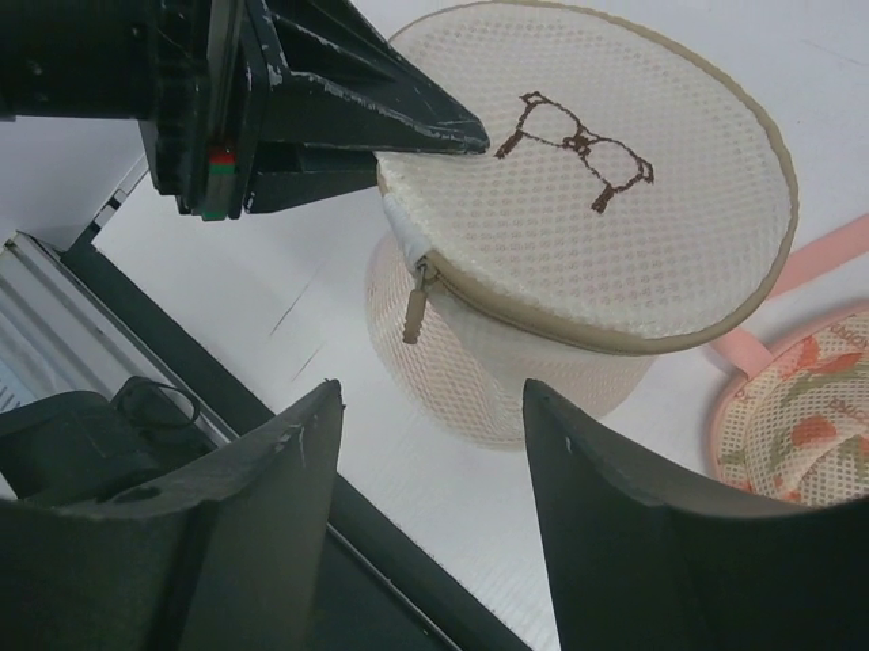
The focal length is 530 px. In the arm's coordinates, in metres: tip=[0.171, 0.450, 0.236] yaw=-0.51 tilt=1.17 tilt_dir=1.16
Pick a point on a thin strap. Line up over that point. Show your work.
Thin strap: pixel (843, 244)
Where the gripper would land: (510, 443)
Offset right in the image ≈ 0.217 m
Offset up in the image ≈ 0.120 m
Image right, in the arm's axes = (cos(yaw), sin(yaw)) = (cos(-0.51), sin(-0.51)) = (0.873, -0.488)
Image up, in the arm's axes = (-sin(yaw), cos(yaw)) = (0.488, 0.873)
Move = offset right · image right + offset up · image up = 0.217 · (0.873, -0.488) + 0.120 · (0.488, 0.873) = (0.248, -0.001) m
Target = tip + move = (0.171, 0.450) + (0.248, -0.001) = (0.419, 0.449) m
Length of the move = √(0.248² + (-0.001)²) = 0.248 m
Lined up before moving (within 0.02 m)? 0.248 ≥ 0.02, so no
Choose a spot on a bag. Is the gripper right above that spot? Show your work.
Bag: pixel (617, 233)
Where the gripper would land: (510, 443)
Offset right in the image ≈ 0.057 m
Offset up in the image ≈ 0.052 m
Image right, in the arm's axes = (cos(yaw), sin(yaw)) = (cos(-0.51), sin(-0.51)) = (0.873, -0.488)
Image up, in the arm's axes = (-sin(yaw), cos(yaw)) = (0.488, 0.873)
Move = offset right · image right + offset up · image up = 0.057 · (0.873, -0.488) + 0.052 · (0.488, 0.873) = (0.075, 0.018) m
Target = tip + move = (0.171, 0.450) + (0.075, 0.018) = (0.246, 0.468) m
Length of the move = √(0.075² + 0.018²) = 0.077 m
Lined up (within 0.02 m)? 0.077 ≥ 0.02, so no
